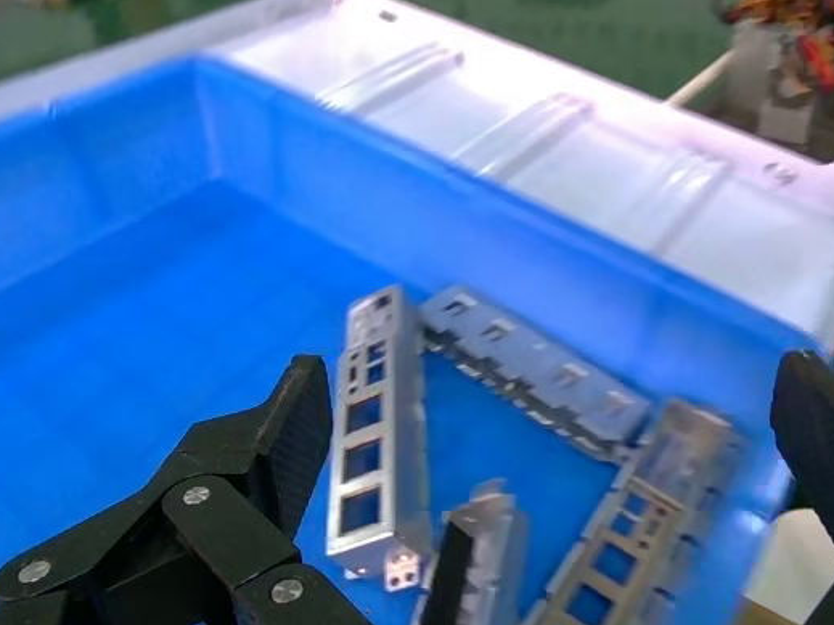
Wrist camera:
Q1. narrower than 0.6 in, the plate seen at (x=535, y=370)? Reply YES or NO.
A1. NO

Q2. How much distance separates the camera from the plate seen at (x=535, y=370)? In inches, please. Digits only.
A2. 12.2

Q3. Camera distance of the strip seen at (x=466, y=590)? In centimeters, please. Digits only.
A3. 22.9

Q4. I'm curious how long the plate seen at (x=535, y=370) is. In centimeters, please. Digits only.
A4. 11.6

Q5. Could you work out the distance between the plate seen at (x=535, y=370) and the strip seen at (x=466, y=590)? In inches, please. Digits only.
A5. 4.3

